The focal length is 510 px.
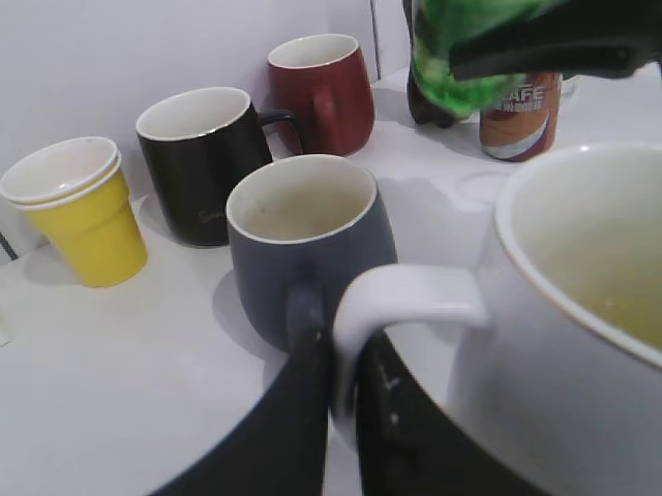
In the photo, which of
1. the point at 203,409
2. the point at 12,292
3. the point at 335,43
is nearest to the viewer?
the point at 203,409

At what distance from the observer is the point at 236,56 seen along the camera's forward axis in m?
0.455

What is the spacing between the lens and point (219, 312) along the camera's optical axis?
31.6 cm

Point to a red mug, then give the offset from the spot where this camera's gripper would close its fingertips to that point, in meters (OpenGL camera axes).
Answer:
[320,93], offset (-0.011, 0.144, -0.282)

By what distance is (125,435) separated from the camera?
0.258m

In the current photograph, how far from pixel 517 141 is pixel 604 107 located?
0.115 metres

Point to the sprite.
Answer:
(455, 91)

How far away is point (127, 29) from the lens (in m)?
0.387

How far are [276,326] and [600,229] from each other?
0.164m

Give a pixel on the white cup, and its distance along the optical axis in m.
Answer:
(560, 341), 0.084 m

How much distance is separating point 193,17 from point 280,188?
217 mm

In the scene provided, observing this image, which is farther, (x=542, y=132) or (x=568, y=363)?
(x=542, y=132)

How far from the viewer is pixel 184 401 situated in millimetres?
268

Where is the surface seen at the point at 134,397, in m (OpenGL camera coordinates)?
(-0.105, -0.090, -0.276)

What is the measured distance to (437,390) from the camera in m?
0.248

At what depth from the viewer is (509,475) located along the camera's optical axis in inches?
2.55

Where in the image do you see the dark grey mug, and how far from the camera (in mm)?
[309, 242], 232 mm

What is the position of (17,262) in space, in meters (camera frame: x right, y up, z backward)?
(-0.240, -0.025, -0.393)

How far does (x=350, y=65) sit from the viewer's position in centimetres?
41.1

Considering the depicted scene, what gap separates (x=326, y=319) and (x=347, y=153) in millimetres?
241

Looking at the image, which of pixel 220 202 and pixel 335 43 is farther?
pixel 335 43
